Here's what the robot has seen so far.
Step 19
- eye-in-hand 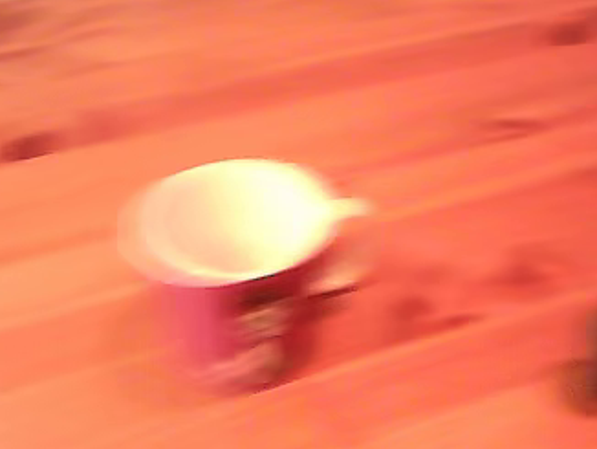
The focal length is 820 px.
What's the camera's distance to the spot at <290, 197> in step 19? 15.6 inches
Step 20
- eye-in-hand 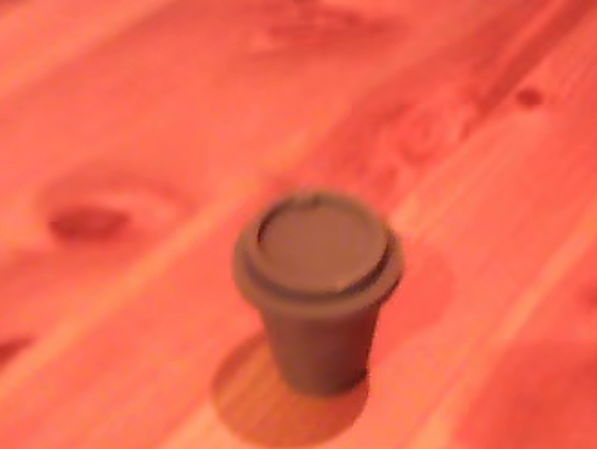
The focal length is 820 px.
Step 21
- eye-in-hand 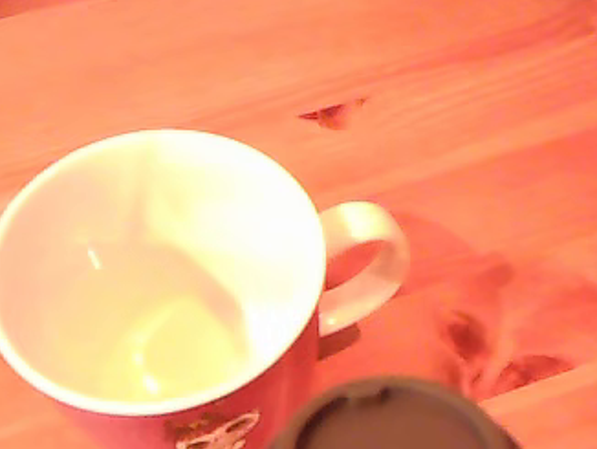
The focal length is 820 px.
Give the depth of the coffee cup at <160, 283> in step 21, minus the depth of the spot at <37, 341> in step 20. 2.3 inches
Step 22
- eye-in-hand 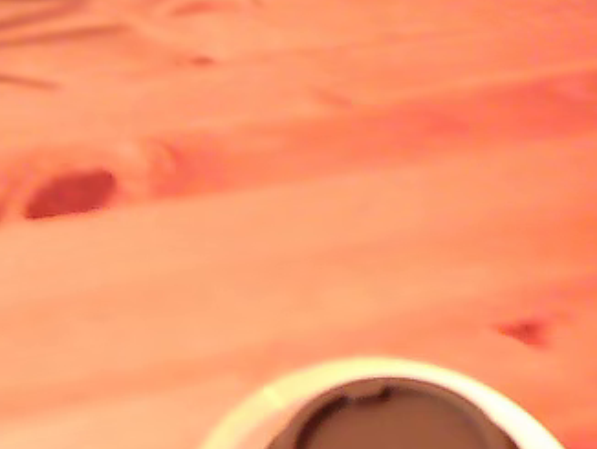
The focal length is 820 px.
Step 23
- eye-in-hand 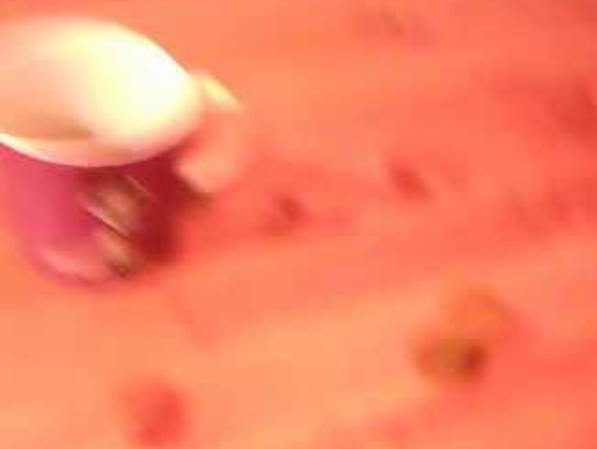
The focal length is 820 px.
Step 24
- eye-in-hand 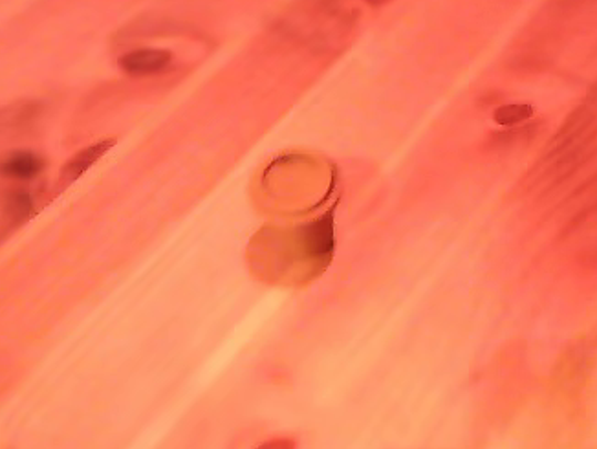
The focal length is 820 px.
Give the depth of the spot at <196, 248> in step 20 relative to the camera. 9.2 inches
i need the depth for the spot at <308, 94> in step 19 23.5 inches
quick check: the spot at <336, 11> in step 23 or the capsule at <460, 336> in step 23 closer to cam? the capsule at <460, 336> in step 23
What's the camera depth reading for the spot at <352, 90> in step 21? 13.7 inches
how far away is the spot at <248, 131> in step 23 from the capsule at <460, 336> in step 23 6.5 inches
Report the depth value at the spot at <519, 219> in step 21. 12.1 inches
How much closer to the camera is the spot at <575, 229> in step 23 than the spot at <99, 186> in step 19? 3.9 inches
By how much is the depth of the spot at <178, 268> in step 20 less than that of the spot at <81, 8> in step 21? 6.0 inches
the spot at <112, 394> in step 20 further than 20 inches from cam no
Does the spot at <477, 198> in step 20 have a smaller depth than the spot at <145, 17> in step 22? yes
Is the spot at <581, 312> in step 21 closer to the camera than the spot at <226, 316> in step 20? no
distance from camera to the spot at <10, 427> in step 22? 10.7 inches
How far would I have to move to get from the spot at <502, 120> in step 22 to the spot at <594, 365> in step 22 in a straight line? 5.5 inches
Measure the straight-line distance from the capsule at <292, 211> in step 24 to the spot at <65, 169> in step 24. 4.3 inches
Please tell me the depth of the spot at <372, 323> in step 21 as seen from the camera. 11.2 inches
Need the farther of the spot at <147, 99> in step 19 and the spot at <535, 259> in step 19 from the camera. the spot at <147, 99> in step 19
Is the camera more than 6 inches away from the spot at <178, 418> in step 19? yes
